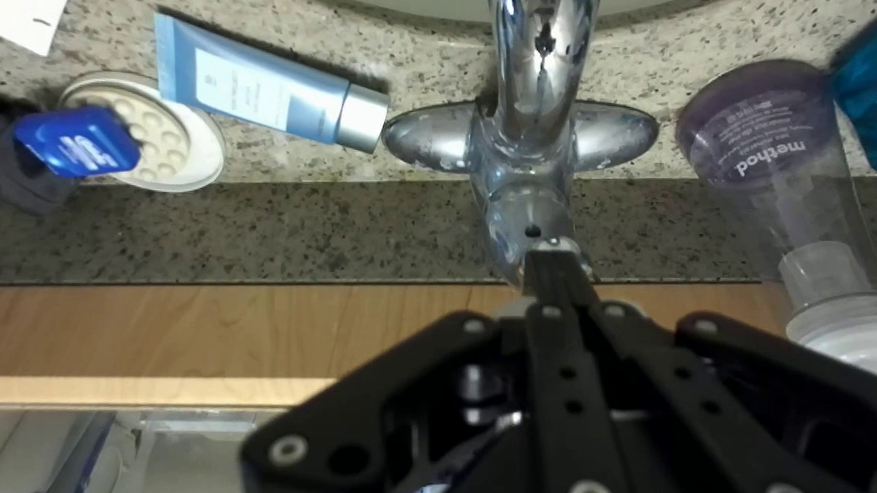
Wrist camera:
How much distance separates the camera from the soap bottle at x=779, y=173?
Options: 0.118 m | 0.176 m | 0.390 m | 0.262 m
0.262 m

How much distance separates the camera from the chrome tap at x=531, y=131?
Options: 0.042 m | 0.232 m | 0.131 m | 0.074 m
0.232 m

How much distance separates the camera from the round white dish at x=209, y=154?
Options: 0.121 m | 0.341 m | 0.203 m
0.341 m

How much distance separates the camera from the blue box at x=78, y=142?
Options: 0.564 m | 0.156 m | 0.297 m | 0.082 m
0.297 m

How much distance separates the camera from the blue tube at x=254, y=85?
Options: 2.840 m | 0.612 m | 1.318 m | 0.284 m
0.284 m

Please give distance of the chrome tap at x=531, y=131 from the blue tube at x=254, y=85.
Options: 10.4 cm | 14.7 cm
14.7 cm

